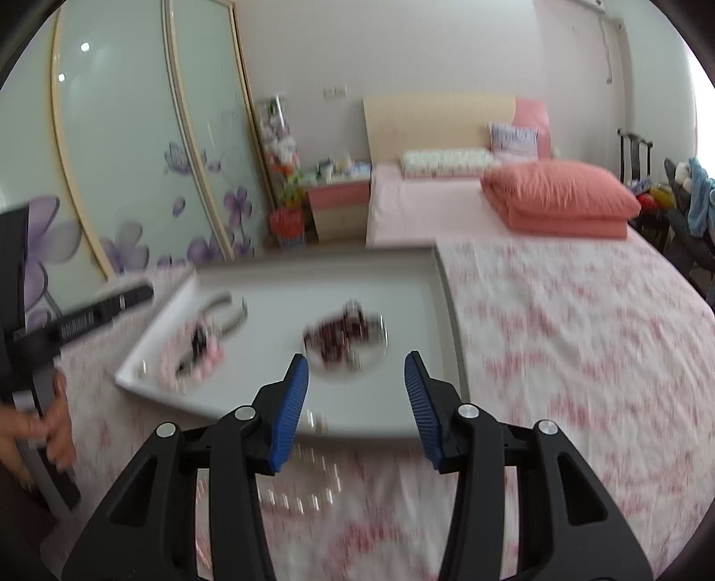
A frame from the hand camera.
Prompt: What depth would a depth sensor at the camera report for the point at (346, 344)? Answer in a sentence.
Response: From the lens, the point at (346, 344) is about 22.5 centimetres away.

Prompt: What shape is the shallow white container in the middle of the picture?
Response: Roughly rectangular

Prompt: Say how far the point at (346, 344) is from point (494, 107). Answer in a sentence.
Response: The direct distance between the point at (346, 344) and point (494, 107) works out to 222.7 centimetres.

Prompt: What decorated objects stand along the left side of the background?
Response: They are tall pale panels with purple flowers on them.

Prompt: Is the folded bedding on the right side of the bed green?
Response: No, it is pink.

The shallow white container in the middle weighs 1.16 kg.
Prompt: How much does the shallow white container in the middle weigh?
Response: It weighs 1.16 kg.

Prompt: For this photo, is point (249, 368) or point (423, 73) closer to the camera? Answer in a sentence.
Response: Between point (423, 73) and point (249, 368), the nearer to the camera turns out to be point (249, 368).

